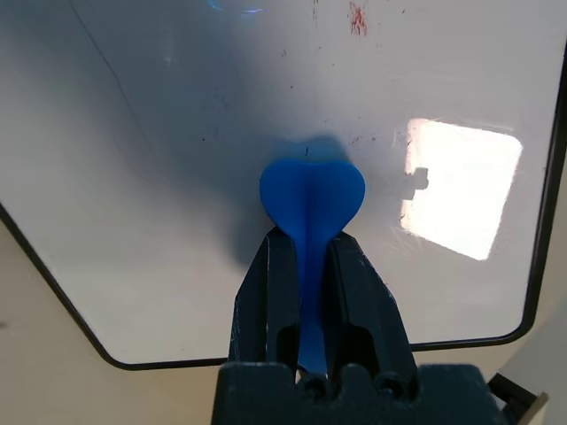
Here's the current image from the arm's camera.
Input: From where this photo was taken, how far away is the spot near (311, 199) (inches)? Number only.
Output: 4.2
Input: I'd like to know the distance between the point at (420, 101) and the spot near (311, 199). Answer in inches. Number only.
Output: 1.8
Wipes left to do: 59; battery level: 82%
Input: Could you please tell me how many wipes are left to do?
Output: There are 59 wipes left to do.
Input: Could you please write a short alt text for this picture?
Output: A dark gripper holds a blue item with a heart-shaped end over a marked, dark-edged white board.
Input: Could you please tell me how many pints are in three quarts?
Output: There are six pints in three quarts.
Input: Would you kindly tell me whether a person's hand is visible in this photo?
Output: No, none is visible.
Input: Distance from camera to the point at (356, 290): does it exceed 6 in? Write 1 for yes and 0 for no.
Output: 0
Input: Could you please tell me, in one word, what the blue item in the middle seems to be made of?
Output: Plastic
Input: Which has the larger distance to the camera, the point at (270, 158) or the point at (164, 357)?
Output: point at (164, 357)
